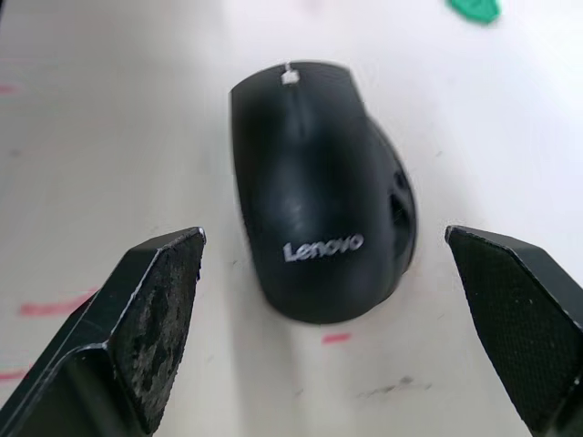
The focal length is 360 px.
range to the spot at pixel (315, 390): 130 mm
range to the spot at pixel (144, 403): 62 mm
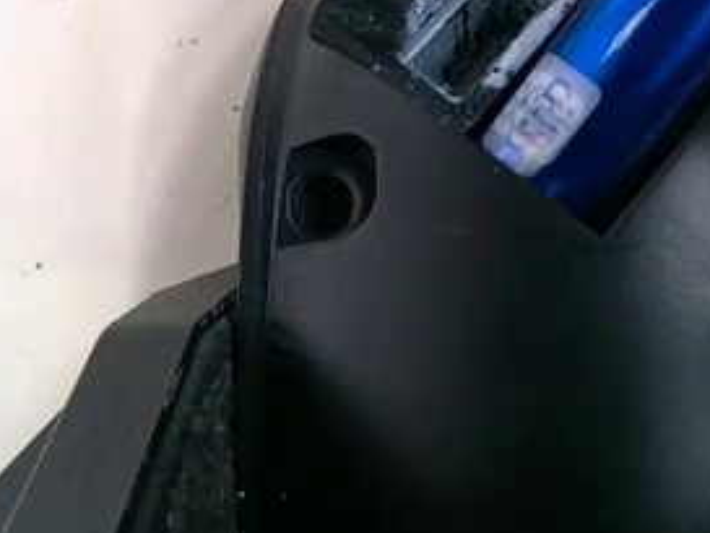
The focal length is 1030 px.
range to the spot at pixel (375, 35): 82 mm
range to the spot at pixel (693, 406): 76 mm
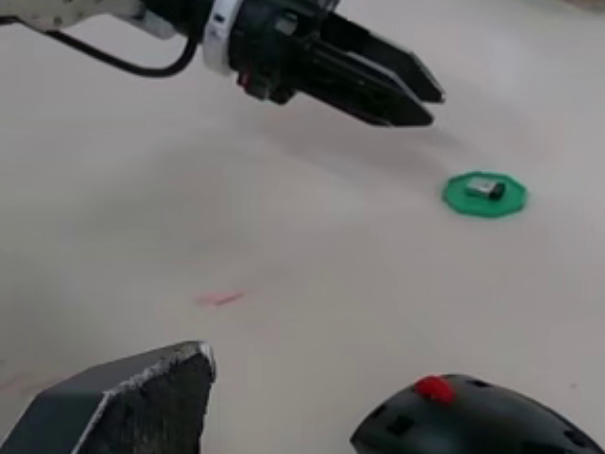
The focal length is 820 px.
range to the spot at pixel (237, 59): 432 mm
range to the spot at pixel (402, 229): 429 mm
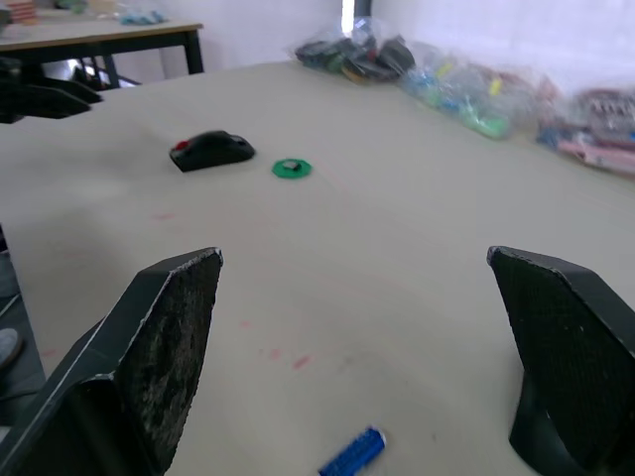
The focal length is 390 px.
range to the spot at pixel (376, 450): 203 mm
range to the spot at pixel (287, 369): 256 mm
